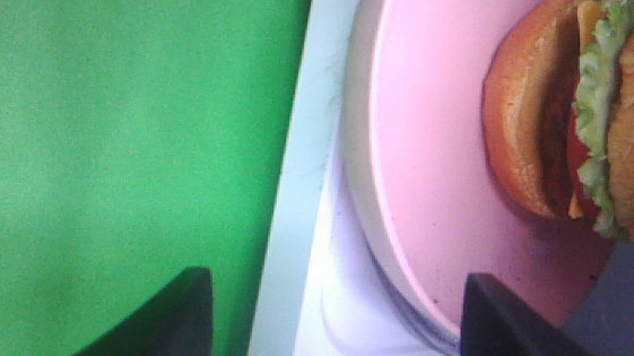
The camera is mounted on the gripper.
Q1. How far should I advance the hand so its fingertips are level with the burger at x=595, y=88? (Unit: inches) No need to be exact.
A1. Roughly 4 inches.

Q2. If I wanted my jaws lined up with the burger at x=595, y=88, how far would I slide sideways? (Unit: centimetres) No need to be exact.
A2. My estimate is 9 centimetres right.

